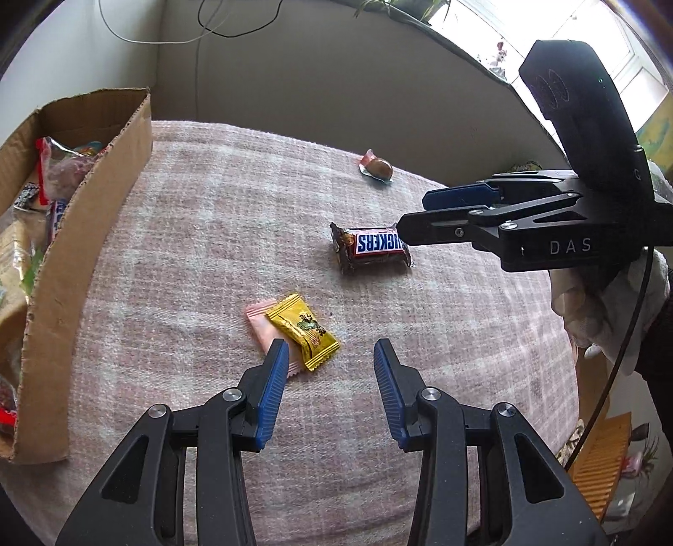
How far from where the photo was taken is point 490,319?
239 millimetres

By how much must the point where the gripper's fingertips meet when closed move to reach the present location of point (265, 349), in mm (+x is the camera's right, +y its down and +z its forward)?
(-38, 6, 13)

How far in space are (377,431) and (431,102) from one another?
71.5 cm

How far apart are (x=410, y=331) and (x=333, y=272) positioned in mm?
76

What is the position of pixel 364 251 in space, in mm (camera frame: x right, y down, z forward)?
(24, -20, 184)

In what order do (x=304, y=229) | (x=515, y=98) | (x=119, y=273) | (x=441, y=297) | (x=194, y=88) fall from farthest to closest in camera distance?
(x=515, y=98) → (x=194, y=88) → (x=441, y=297) → (x=304, y=229) → (x=119, y=273)

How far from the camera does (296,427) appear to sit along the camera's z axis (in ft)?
0.430

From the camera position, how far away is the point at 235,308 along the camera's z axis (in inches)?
5.95

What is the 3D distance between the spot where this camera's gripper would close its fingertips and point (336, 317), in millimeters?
45

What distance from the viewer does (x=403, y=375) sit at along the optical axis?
8.9 centimetres

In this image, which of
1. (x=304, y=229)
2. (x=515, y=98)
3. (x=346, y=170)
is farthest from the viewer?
(x=515, y=98)

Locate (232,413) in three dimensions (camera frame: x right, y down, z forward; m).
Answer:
(-0.032, 0.043, 0.071)

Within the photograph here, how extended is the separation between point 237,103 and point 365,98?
12.27 inches

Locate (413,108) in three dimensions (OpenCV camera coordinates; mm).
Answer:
(215, -447, 544)

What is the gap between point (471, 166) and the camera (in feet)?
2.381

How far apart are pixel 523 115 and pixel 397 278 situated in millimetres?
791

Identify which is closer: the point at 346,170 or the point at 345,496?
the point at 345,496

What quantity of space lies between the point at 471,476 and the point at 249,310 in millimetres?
231

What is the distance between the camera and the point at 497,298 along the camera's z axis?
0.852 ft

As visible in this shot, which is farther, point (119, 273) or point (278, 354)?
point (119, 273)

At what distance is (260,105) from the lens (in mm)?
506

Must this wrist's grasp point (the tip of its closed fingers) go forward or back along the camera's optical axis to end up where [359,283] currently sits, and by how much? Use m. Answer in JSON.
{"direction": "forward", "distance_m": 0.063}

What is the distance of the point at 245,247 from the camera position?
171mm

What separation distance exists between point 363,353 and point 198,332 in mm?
108

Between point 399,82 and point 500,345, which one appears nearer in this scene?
point 500,345

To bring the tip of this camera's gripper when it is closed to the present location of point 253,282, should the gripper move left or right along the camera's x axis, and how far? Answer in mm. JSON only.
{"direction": "left", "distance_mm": 51}

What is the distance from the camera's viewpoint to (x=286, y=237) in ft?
0.614
